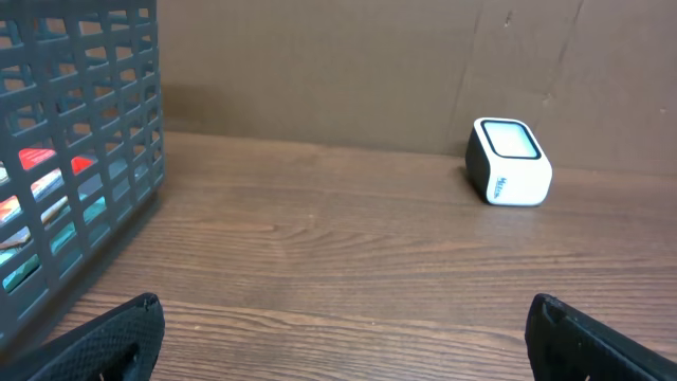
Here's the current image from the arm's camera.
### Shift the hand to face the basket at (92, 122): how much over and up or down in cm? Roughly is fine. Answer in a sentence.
To point right at the basket, I need to shift 19 centimeters left and 0 centimeters up.

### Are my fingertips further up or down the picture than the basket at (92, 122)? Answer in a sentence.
In the picture, the fingertips appear further down.

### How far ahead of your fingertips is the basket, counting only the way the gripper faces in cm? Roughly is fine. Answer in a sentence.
In the gripper's forward direction, the gap from the tips to the basket measures 19 centimeters.

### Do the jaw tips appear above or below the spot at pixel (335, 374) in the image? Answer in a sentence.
The jaw tips appear above the spot at pixel (335, 374) in the image.

